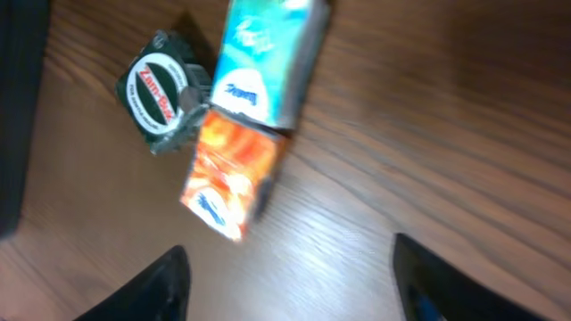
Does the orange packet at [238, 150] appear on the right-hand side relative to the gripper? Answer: Nope
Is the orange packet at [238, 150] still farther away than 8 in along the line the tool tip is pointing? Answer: Nope
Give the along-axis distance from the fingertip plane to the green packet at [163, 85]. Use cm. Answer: About 13.0 cm
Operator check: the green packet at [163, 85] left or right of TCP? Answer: Left
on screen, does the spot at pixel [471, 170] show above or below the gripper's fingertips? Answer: Above
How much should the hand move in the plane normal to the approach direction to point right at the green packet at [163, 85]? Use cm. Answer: 8.3 cm left, then 3.5 cm up
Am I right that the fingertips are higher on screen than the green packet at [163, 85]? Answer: Nope
